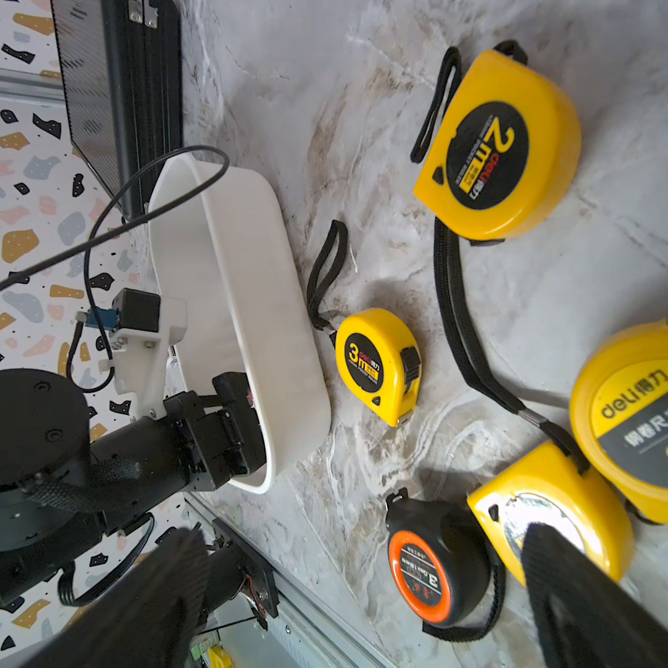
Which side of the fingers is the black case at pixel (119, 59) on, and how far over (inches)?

Left 9.0 inches

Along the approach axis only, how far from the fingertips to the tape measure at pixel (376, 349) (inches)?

About 4.7 inches

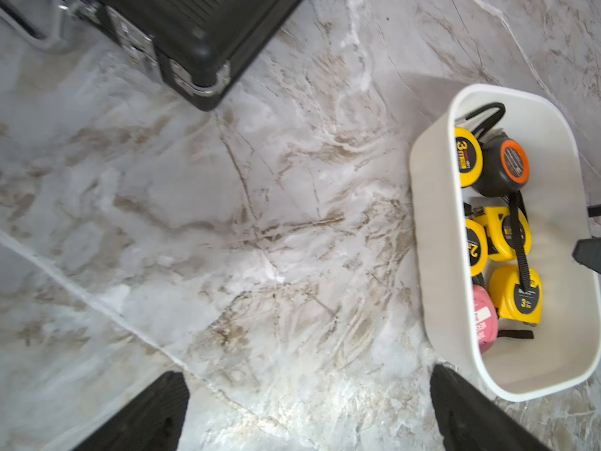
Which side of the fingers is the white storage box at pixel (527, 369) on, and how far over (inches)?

Right 7.9 inches

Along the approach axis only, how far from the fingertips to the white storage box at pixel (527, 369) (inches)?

About 3.8 inches

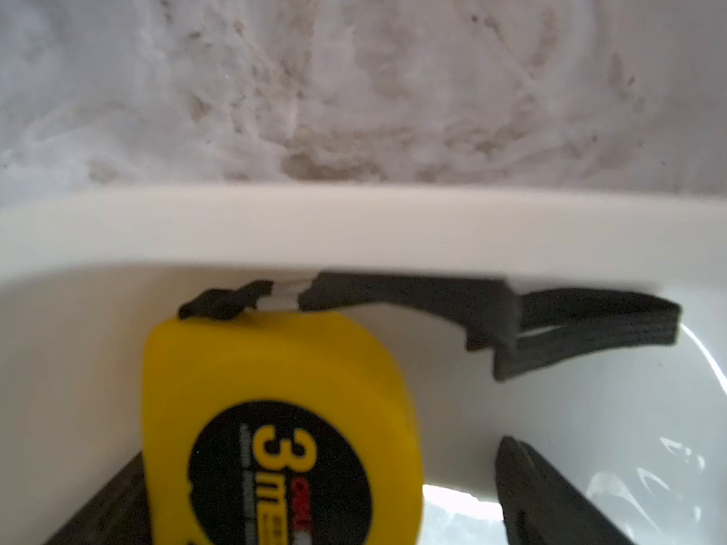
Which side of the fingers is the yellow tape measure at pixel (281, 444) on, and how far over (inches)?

Left 0.4 inches

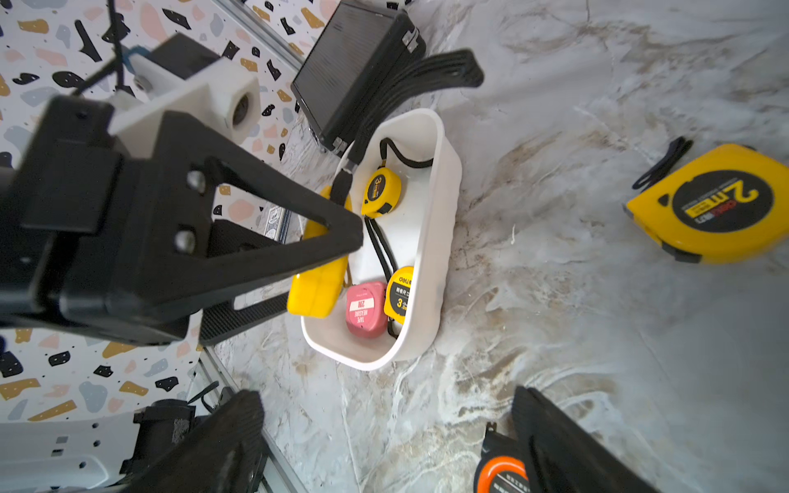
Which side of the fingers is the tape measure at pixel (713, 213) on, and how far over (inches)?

Right 6.8 inches

